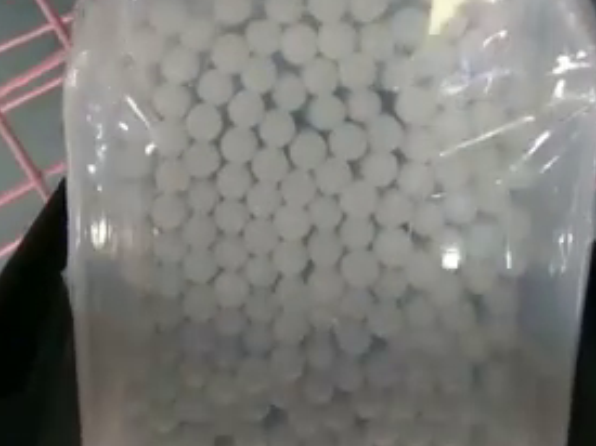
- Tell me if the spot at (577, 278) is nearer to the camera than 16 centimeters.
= Yes.
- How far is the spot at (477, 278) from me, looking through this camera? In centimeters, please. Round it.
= 10
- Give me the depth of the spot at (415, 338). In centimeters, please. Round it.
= 10
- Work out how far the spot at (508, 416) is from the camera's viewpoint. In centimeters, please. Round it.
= 10
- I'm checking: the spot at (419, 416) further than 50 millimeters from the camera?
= Yes.
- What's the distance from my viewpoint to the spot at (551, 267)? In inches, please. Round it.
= 4
